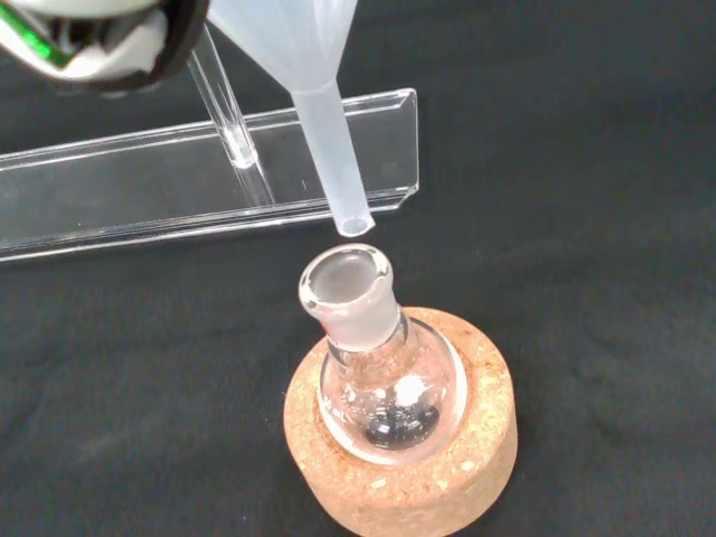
The distance between the camera and the spot at pixel <242, 317> comes out to 31.5 centimeters.
The camera is separated from the spot at pixel <86, 363> by 31.6 centimeters.
From the lens, the flask located at <385, 375> is about 20.6 centimeters away.
Of the spot at pixel <239, 484> and the spot at pixel <689, 186>, the one nearer the lens is the spot at pixel <239, 484>.
Relative to the camera, the spot at pixel <322, 429> sits at a depth of 22.8 centimeters.
The picture puts the spot at pixel <465, 90> at a depth of 40.8 centimeters.
From where the picture was taken, the spot at pixel <288, 300> is about 31.7 centimeters away.
